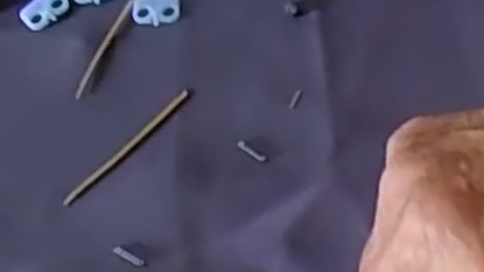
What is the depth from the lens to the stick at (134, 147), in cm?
30.5
